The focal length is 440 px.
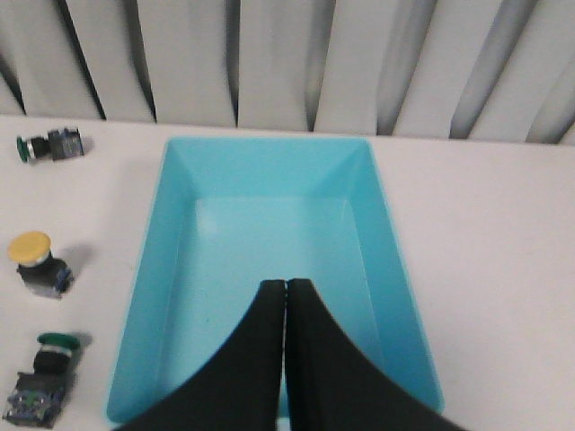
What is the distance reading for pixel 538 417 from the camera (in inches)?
16.20

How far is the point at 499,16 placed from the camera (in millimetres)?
551

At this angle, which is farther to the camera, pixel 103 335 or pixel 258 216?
pixel 258 216

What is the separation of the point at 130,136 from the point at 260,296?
0.593 meters

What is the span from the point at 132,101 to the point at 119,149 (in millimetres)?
77

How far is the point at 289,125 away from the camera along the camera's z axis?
2.245ft

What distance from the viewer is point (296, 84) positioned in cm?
62.7

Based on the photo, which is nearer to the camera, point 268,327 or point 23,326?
point 268,327

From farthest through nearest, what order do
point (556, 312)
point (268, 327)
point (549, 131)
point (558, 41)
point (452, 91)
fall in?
point (549, 131) → point (452, 91) → point (558, 41) → point (556, 312) → point (268, 327)

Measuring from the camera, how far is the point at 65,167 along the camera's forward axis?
589mm

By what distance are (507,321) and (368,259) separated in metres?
0.160

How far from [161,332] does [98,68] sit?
372 millimetres

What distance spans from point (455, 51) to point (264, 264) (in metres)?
0.362

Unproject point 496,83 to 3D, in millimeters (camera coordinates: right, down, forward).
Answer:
(295, -169, 621)

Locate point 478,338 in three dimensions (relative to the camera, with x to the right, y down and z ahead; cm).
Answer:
(20.0, 13.7, 46.1)

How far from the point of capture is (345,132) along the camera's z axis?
676 mm

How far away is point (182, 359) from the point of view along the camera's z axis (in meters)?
0.423

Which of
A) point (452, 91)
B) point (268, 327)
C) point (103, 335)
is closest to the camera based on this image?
point (268, 327)

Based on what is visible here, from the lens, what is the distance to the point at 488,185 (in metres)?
0.619

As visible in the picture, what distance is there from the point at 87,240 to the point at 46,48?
10.19 inches

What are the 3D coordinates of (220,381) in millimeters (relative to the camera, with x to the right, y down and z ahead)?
(-10, 27, 69)

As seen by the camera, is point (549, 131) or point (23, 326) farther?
point (549, 131)

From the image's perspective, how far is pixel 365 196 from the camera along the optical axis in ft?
1.667
